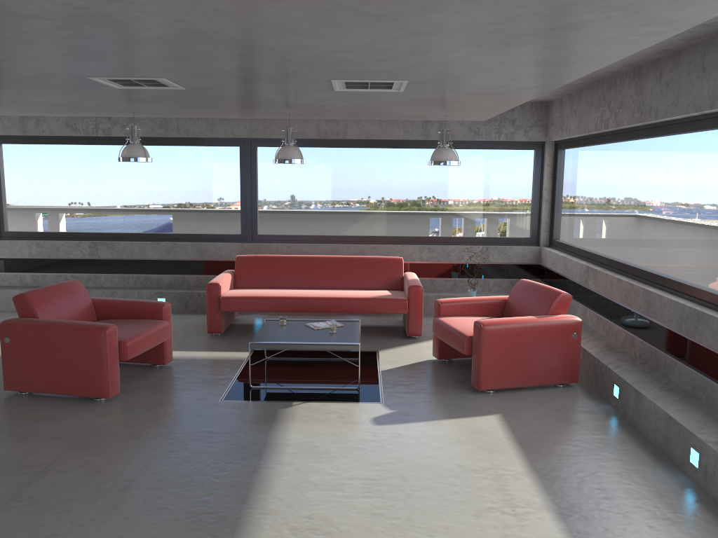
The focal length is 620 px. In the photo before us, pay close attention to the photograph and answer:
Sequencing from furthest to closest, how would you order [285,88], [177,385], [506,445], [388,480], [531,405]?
[177,385] > [531,405] > [285,88] > [506,445] > [388,480]

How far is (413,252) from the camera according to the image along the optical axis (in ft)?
29.5

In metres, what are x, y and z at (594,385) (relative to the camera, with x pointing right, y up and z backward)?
(2.20, -1.09, -5.80)

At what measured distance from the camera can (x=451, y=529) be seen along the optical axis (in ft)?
11.4

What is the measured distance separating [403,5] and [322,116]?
4.94 meters

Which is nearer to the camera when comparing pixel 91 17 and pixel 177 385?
pixel 91 17

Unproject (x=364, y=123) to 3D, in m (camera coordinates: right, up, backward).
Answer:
(0.07, 2.04, -8.71)

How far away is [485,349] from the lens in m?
5.54

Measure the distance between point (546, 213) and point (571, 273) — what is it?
4.93ft

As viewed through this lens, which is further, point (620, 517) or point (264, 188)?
point (264, 188)

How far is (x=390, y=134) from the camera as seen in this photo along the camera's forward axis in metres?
8.73

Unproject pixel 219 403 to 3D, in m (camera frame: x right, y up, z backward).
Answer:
(-1.20, -1.15, -5.34)

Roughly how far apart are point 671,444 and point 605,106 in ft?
12.3

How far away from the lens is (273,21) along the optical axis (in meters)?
2.83

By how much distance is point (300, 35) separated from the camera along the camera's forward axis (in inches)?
122

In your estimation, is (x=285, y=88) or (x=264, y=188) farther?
(x=264, y=188)

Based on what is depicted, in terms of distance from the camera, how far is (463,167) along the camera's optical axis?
29.3 ft

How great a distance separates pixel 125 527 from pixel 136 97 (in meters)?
3.88

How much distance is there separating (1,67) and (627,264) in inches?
226

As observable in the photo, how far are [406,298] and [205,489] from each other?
399 cm

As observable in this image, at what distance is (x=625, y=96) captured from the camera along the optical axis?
611cm

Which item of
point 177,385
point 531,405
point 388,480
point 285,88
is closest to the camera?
point 388,480

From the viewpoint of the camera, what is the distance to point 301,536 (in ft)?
11.1
